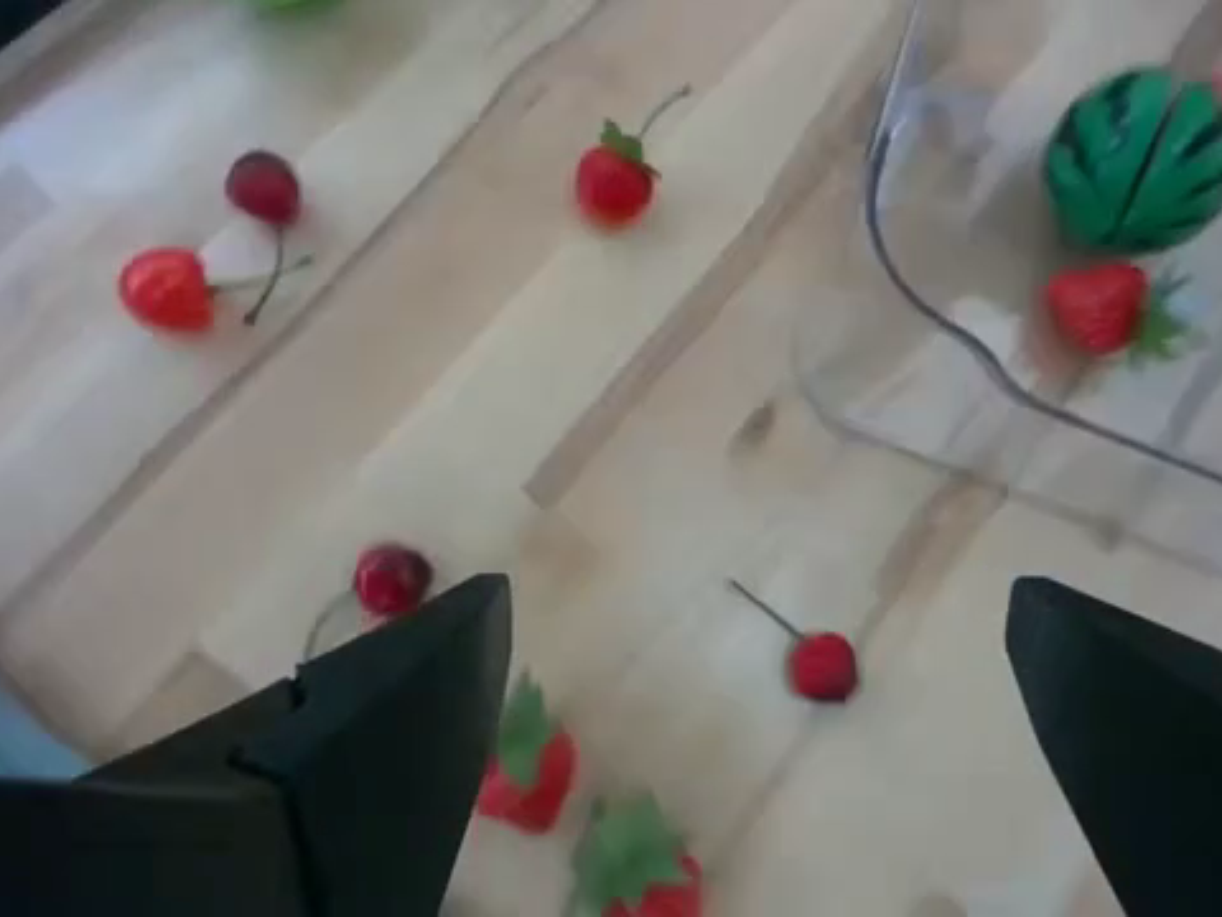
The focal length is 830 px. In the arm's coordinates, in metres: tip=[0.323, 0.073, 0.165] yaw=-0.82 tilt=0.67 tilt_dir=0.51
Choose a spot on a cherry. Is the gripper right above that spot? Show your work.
Cherry: at (823, 668)
Spot straight below the gripper: (633, 674)
Error right in the image ≈ 0.057 m
Error up in the image ≈ 0.001 m
Image right, in the arm's axes = (cos(yaw), sin(yaw)) = (cos(-0.82), sin(-0.82)) = (0.682, -0.731)
Image up, in the arm's axes = (-sin(yaw), cos(yaw)) = (0.731, 0.682)
Move = error right * image right + error up * image up = 0.057 * (0.682, -0.731) + 0.001 * (0.731, 0.682) = (0.040, -0.041) m
Goal = tip + move = (0.323, 0.073) + (0.040, -0.041) = (0.363, 0.032) m
Distance to move = sqrt(0.040^2 + (-0.041)^2) = 0.057 m
Lined up (within 0.02 m)? 0.057 >= 0.02, so no
